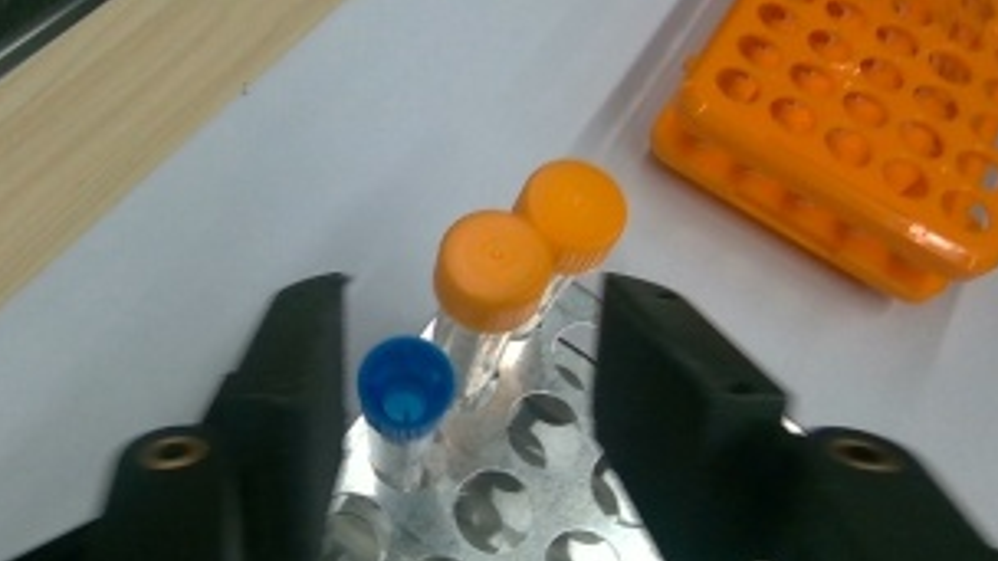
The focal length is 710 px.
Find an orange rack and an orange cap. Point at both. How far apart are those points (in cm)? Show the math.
Orange rack: pixel (855, 116), depth ≈ 27.0 cm
Orange cap: pixel (497, 257), depth ≈ 12.8 cm
Difference across the image ≈ 16.7 cm
Depth difference = 27.0 − 12.8 = 14.2 cm
Straight-line distance = √(difference across the image² + depth difference²) = √(16.7² + 14.2²) = 21.9 cm
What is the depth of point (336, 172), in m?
0.285
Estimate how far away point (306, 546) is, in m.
0.080
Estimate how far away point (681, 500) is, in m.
0.080
